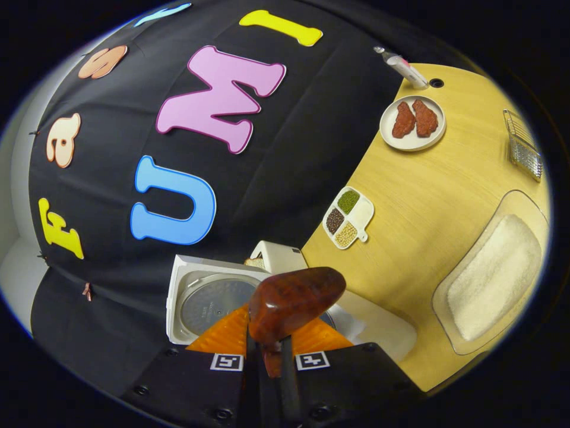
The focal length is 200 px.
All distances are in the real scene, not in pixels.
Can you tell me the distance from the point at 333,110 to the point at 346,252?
1.588 feet

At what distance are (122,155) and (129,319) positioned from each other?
0.718 m

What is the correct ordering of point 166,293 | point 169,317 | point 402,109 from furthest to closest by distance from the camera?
point 166,293, point 402,109, point 169,317

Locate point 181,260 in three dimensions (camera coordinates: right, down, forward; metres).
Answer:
(-0.151, 0.077, 0.241)

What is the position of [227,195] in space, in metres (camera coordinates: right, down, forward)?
(-0.173, -0.063, 0.556)

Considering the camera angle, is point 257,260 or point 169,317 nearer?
point 169,317

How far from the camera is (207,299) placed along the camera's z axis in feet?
0.909

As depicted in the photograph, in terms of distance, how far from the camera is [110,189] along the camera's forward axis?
420mm

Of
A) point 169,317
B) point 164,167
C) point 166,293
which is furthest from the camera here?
point 166,293

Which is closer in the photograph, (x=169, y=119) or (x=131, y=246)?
(x=169, y=119)

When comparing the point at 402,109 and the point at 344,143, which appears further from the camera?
the point at 344,143

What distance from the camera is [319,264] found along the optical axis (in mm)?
556

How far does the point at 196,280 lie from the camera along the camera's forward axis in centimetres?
26.4

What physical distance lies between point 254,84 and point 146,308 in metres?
0.957

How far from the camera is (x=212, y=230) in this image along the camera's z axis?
59.2 centimetres

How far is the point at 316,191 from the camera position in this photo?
0.625 metres

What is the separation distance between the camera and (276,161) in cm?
54.6

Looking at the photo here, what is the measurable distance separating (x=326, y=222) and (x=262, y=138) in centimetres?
34.0

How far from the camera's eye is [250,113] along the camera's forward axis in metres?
0.456

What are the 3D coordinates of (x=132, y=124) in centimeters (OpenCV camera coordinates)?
(-43.9, -31.0, 36.0)

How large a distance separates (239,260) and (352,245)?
1.340 feet

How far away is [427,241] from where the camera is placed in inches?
11.36

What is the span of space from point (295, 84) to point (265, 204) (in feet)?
1.459
